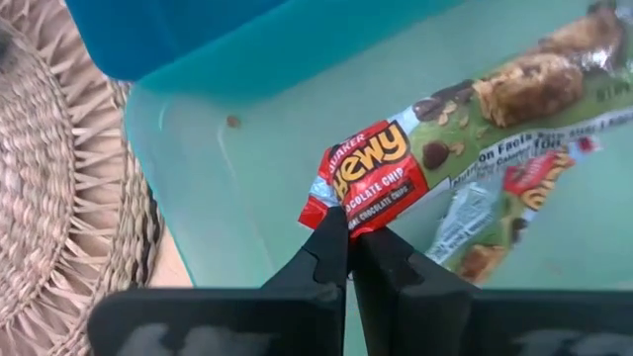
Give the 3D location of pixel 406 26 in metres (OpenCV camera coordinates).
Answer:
(0.050, -0.083, 0.173)

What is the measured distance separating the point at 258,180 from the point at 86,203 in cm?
11.5

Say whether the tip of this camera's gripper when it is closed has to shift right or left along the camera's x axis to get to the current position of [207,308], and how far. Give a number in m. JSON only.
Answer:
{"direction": "left", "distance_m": 0.022}

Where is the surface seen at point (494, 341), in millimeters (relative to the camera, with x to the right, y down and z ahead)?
(20, 18, 34)

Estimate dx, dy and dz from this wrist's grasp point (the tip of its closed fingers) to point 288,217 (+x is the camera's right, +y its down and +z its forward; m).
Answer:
(-0.026, 0.004, 0.076)

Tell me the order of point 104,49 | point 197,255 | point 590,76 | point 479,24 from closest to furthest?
point 590,76 < point 104,49 < point 479,24 < point 197,255

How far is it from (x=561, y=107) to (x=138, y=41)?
15.5 cm

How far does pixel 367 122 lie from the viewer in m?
0.178

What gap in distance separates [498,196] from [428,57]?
0.083 meters

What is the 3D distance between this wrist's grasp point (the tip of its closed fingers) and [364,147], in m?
0.031

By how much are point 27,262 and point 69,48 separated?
143 millimetres

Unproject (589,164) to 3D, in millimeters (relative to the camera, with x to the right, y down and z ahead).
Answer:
(137, -6, 157)

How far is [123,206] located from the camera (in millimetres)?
199

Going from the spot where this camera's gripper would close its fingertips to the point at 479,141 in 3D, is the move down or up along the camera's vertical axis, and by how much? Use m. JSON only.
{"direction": "up", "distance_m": 0.029}

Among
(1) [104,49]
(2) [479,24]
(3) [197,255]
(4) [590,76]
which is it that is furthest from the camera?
(3) [197,255]

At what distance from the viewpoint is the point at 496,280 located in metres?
0.164

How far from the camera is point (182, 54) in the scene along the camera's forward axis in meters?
0.129

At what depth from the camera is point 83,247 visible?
0.203 metres

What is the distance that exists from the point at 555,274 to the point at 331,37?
6.60 inches

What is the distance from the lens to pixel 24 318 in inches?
8.23

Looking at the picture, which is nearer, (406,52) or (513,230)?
(513,230)

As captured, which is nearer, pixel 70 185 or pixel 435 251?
pixel 435 251

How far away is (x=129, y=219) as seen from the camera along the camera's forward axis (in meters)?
0.198

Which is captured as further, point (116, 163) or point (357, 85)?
point (116, 163)

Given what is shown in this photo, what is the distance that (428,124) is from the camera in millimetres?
89

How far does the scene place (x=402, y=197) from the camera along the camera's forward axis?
8.9 cm
